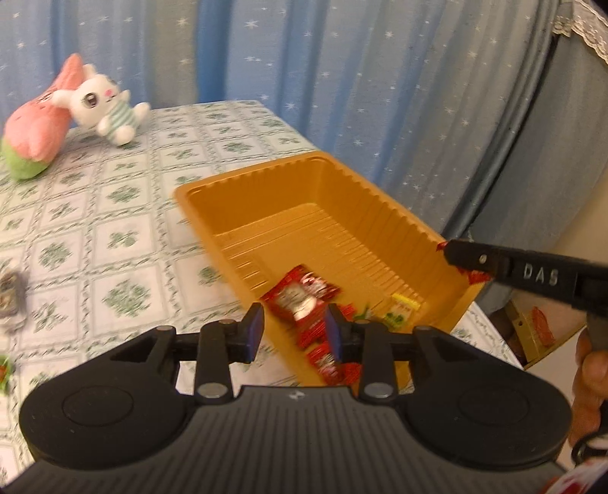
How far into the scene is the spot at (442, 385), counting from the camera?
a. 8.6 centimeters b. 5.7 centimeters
b
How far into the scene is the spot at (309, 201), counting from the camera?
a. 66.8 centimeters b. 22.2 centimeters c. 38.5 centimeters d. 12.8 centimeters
c
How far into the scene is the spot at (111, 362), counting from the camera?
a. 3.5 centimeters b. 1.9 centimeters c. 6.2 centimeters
c
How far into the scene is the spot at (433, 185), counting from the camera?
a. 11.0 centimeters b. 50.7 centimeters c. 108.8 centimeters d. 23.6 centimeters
c
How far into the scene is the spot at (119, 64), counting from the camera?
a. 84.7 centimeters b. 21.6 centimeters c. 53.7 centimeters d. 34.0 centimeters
c
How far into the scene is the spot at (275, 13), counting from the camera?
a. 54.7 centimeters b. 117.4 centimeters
a
